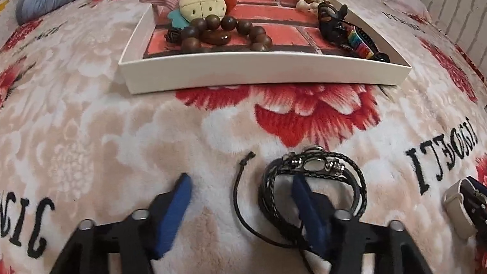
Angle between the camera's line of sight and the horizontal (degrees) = 57
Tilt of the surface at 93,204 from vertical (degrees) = 90
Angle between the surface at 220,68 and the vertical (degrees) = 3
